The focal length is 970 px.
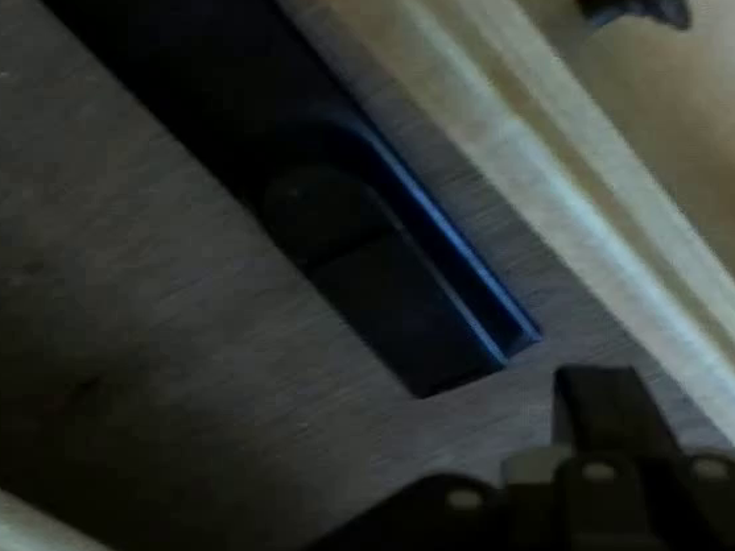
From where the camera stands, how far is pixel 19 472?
0.42 meters

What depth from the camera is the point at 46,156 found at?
300 millimetres

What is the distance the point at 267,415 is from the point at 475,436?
0.08m

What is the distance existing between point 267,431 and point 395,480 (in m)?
0.06

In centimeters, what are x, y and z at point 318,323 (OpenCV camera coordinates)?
(-1.7, 1.7, 34.3)

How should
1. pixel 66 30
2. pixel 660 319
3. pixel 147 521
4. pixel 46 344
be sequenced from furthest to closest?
1. pixel 147 521
2. pixel 46 344
3. pixel 66 30
4. pixel 660 319

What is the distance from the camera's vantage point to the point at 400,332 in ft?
1.00

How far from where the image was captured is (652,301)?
0.20m

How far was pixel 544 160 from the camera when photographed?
0.17 metres

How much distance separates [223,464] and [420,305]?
0.15 meters

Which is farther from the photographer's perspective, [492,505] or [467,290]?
[467,290]

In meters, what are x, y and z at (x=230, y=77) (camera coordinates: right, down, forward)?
(-0.035, -0.052, 0.258)

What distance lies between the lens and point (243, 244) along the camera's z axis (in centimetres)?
31.9

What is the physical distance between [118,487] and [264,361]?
0.11 meters

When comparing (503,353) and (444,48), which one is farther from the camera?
(503,353)

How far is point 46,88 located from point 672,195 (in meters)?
0.18

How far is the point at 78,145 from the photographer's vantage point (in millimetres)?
297

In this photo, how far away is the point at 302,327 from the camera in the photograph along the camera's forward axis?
1.135ft

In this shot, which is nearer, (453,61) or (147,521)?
(453,61)

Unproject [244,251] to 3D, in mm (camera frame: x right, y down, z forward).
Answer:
(-40, -8, 321)

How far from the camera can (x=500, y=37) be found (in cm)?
16.7

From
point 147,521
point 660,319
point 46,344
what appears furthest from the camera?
point 147,521

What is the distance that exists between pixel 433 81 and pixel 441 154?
0.345 ft
